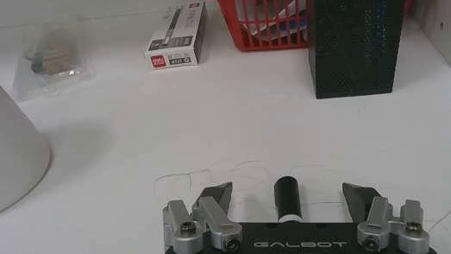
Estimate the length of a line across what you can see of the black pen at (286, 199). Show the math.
True size ≈ 1.6 cm
Endpoints: (274, 201), (299, 198)
Apparent size = √((299 − 274)² + (201 − 198)²) = 25 px
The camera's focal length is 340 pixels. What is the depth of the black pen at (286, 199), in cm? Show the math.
Distance = focal length × true size / apparent size = 340 × 1.6 / 25 = 21.8 cm
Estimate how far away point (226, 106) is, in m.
0.325
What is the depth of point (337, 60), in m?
0.293
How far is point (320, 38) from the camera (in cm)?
28.0
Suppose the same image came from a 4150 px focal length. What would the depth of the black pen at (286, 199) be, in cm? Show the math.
Distance = focal length × true size / apparent size = 4150 × 1.6 / 25 = 265.6 cm
